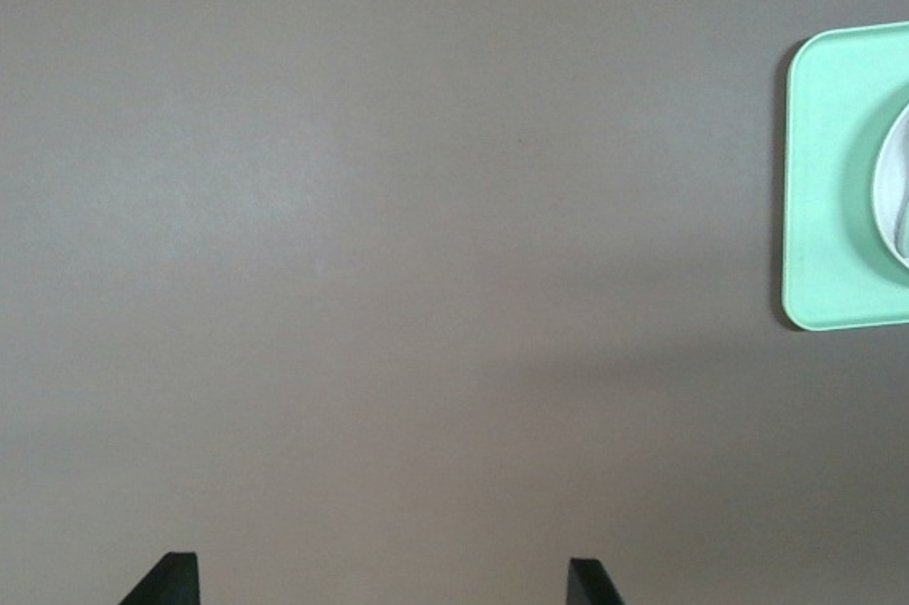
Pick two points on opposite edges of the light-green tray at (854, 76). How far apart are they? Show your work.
True size ≈ 26.6 cm
Edges: (858, 28), (858, 325)
Apparent size = 325 - 28 = 297 px
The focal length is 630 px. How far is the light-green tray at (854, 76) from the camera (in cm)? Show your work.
Depth = focal length · true size / apparent size = 630 · 26.6 / 297 = 56.4 cm
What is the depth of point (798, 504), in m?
0.641
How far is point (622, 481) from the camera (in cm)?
63.9
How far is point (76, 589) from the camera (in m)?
0.677
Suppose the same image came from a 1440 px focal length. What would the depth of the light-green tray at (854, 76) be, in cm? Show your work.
Depth = focal length · true size / apparent size = 1440 · 26.6 / 297 = 129.0 cm
